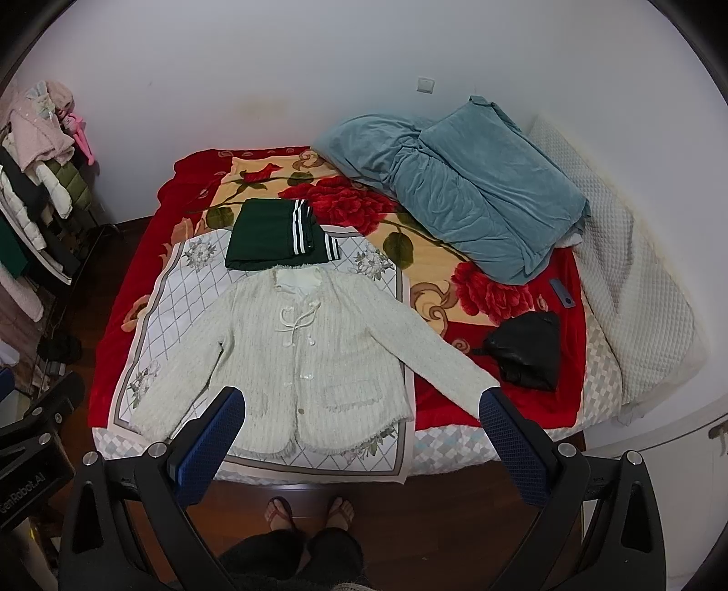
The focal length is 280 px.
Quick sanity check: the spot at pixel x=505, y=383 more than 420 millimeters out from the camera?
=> yes
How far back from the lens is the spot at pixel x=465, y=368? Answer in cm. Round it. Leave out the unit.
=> 81
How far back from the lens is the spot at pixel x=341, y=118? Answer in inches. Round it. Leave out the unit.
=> 52
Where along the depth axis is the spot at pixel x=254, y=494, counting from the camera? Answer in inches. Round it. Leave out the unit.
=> 38
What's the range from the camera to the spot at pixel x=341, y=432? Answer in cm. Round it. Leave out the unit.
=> 68
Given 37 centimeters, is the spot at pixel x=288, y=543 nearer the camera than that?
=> no
